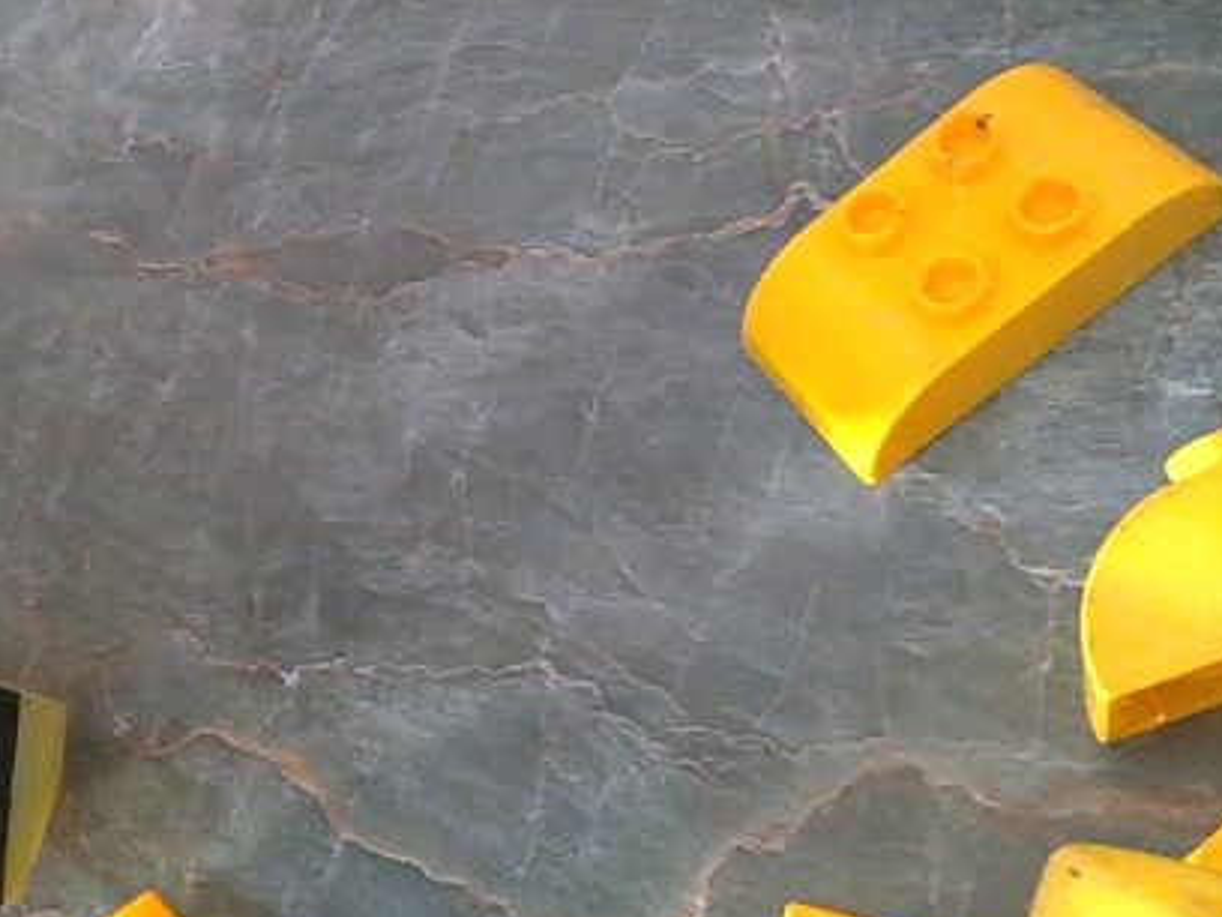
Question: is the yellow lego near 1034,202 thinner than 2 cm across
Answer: No

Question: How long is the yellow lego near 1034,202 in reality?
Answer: About 6.0 cm

